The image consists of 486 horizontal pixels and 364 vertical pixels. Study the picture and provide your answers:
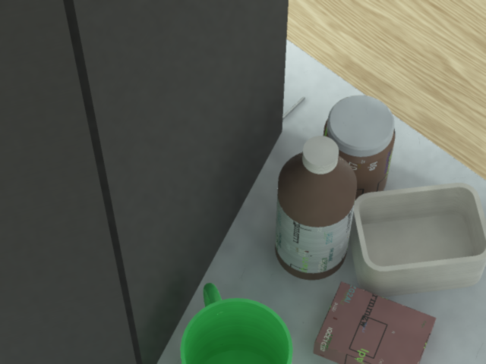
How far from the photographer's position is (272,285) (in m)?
1.123

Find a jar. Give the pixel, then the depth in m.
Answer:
[363,139], 1.084 m

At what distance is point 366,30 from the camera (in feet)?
7.558

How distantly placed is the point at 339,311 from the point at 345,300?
0.041 ft

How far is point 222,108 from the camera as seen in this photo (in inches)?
38.06

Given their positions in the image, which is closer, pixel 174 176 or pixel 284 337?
pixel 174 176

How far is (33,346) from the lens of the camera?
0.918 metres

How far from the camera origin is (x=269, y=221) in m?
1.159

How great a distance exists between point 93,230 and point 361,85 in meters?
1.491

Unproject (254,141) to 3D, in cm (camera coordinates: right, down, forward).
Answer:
(1.0, -3.8, 111.2)

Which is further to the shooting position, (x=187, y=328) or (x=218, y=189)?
(x=218, y=189)

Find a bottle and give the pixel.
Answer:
[314, 210]

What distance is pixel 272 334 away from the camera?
3.355 feet

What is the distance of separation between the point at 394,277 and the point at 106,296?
12.27 inches

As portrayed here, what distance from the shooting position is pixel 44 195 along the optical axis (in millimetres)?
742

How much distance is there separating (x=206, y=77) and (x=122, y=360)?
0.257m

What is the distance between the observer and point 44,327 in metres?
0.895

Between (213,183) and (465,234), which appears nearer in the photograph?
(213,183)

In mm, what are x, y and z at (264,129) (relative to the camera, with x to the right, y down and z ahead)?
(21, -50, 1135)
